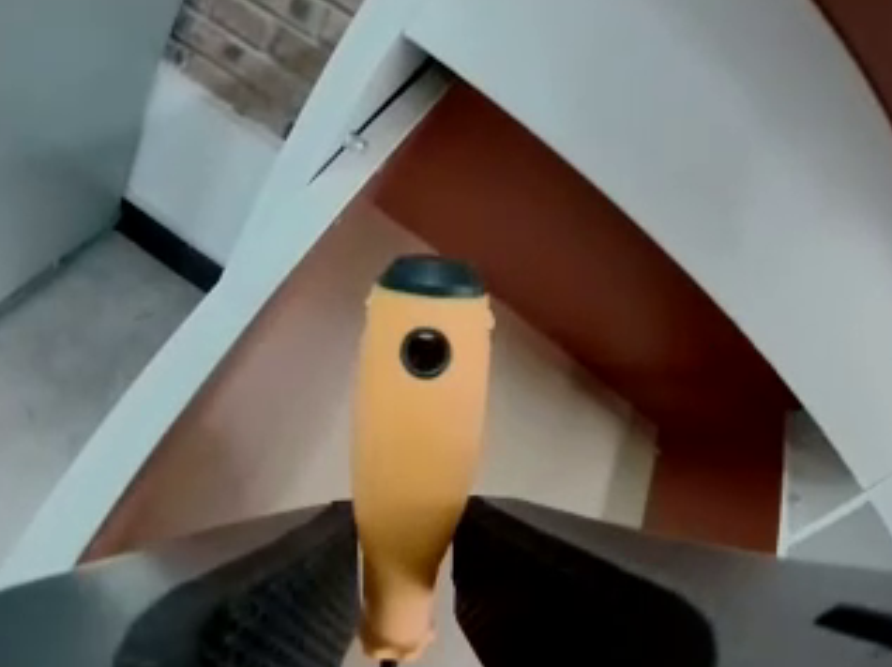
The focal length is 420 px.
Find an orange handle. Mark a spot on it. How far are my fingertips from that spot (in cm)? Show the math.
Where the fingertips would meet: pixel (426, 490), depth ~ 11.0 cm
Orange handle: pixel (429, 336), depth ~ 8.8 cm
Ahead = object depth - fingertip depth = 8.8 - 11.0 = -2.2 cm
Right of the fingertips ~ -0.1 cm
Down from the fingertips ~ -4.5 cm
Distance = sqrt(ahead**2 + right**2 + down**2) = sqrt((-2.2)**2 + (-0.1)**2 + (-4.5)**2) = 5.0 cm
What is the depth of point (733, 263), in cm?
10.8
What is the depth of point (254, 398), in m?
0.194
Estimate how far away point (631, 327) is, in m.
0.241
